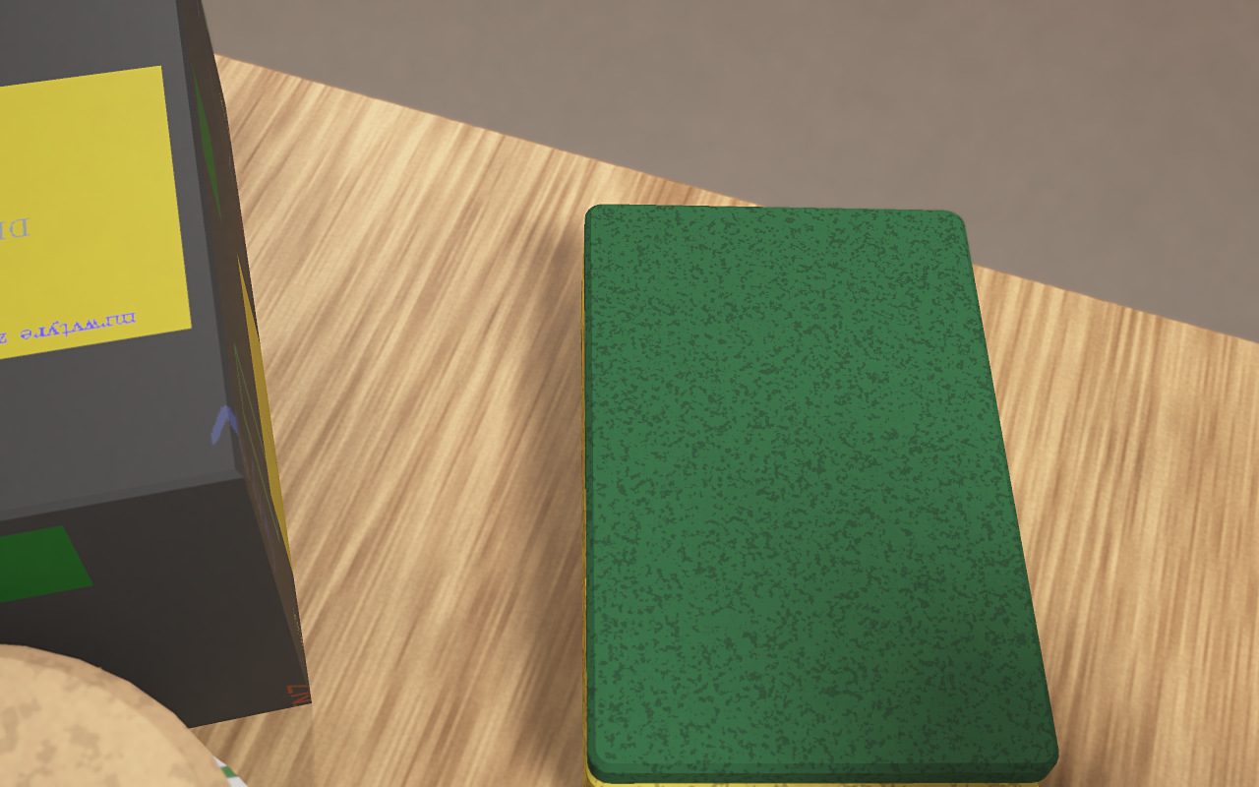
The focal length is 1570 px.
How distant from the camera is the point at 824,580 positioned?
224mm

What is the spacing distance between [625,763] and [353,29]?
1.091 meters

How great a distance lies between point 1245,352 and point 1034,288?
3.9cm

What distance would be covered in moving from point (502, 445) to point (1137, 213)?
3.246 ft

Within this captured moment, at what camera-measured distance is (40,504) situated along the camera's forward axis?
17.7 centimetres

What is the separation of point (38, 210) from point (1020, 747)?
0.147m

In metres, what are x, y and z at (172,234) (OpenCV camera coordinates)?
(-0.058, -0.020, 0.199)

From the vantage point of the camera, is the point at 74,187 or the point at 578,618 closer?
the point at 74,187

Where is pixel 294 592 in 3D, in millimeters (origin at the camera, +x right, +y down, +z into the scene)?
(-52, 31, 244)

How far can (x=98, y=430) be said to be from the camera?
183 millimetres

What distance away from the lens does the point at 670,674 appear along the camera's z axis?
8.44 inches

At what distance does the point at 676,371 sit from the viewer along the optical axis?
0.795ft

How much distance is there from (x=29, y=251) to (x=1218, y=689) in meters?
0.187

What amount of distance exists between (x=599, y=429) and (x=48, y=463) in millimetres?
84

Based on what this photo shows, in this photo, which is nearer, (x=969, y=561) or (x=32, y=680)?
(x=32, y=680)

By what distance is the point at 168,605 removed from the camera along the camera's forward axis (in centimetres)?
20.2

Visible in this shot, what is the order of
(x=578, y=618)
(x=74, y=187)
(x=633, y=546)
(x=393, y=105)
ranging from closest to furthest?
(x=74, y=187) < (x=633, y=546) < (x=578, y=618) < (x=393, y=105)

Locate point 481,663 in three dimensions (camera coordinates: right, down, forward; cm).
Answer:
(-2.3, 4.2, 24.3)

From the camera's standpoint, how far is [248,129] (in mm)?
302

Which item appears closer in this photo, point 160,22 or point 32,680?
point 32,680

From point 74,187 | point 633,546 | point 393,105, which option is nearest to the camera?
point 74,187

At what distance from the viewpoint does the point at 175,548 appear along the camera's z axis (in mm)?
191

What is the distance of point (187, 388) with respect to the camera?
0.187 m
